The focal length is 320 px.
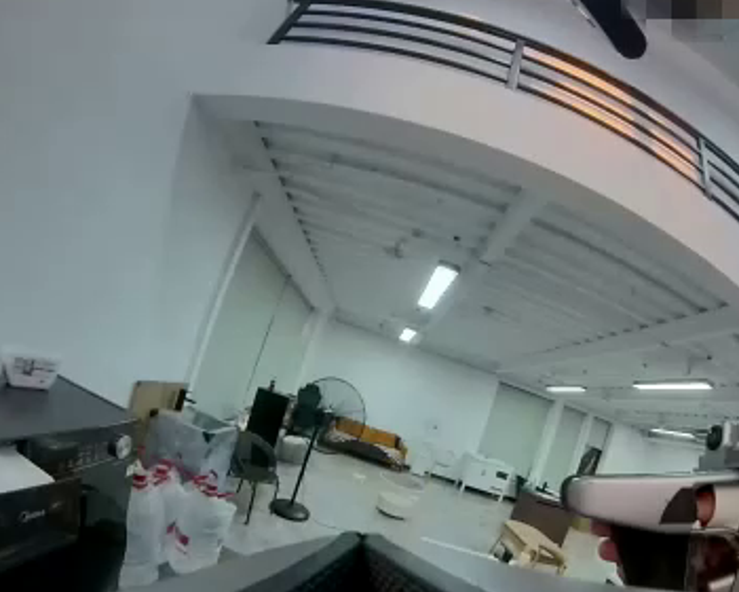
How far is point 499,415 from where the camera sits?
5.853m

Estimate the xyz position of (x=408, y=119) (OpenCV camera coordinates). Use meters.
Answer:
(0.182, -0.832, 1.491)

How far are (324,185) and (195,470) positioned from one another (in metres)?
2.388

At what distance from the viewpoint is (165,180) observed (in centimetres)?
164.3

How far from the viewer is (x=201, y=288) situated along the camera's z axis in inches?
89.56

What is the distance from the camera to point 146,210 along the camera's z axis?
5.103 ft

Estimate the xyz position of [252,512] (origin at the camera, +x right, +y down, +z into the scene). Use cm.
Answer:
(-105.4, 187.0, 227.3)

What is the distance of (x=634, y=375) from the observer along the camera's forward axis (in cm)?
383.9

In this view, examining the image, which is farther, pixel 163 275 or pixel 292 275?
pixel 292 275

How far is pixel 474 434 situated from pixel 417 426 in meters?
1.158

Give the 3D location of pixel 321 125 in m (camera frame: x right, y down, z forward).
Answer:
(-0.244, -0.929, 1.719)

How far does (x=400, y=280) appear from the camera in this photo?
4.146 metres

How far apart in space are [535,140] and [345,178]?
147.8 cm

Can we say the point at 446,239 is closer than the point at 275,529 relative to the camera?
No

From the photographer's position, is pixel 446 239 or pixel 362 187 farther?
pixel 446 239

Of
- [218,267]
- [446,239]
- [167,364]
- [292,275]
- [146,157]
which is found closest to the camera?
[146,157]

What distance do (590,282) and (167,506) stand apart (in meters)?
3.381

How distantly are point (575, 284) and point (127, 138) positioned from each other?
3280mm

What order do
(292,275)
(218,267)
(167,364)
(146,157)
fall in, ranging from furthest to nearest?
1. (292,275)
2. (218,267)
3. (167,364)
4. (146,157)

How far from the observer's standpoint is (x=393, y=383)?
598.9cm

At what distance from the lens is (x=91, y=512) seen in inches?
18.51

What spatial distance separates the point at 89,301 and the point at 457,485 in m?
6.445

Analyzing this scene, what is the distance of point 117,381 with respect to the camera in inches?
59.13
